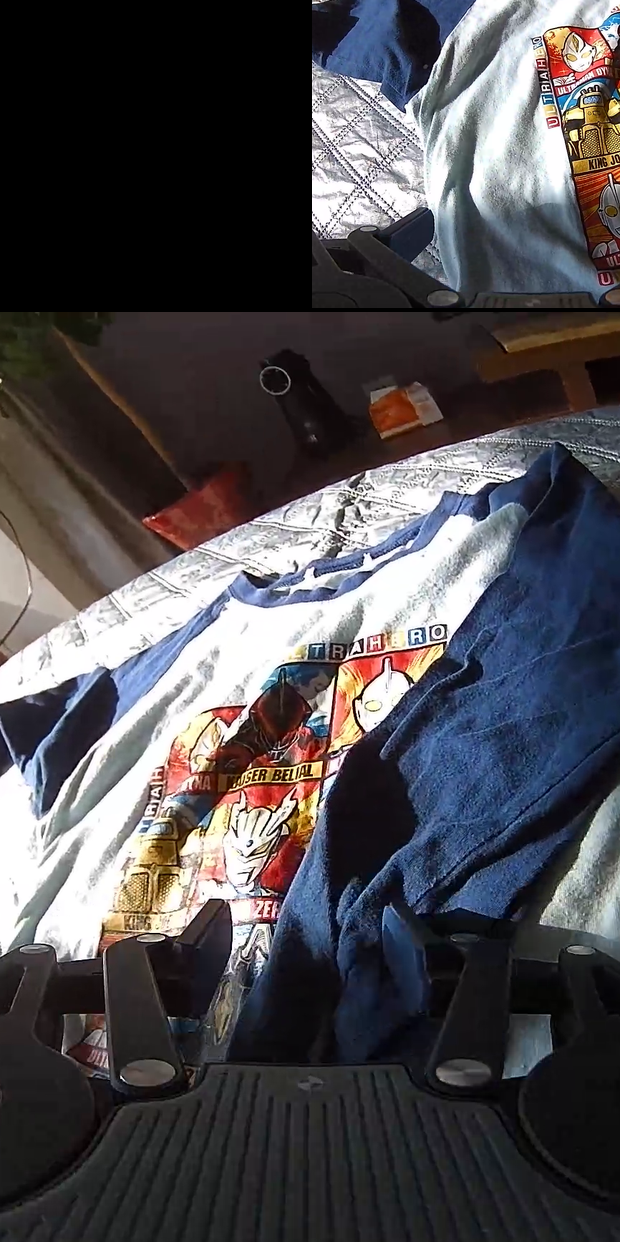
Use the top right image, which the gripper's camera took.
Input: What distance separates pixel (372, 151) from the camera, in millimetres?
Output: About 224mm
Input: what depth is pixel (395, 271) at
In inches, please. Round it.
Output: About 3in
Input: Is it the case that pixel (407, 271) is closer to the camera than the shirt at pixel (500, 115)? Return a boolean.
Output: True
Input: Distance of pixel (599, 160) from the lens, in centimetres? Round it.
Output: About 19cm
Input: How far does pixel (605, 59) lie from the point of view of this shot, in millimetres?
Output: About 206mm
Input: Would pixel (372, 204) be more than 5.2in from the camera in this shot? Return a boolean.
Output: True
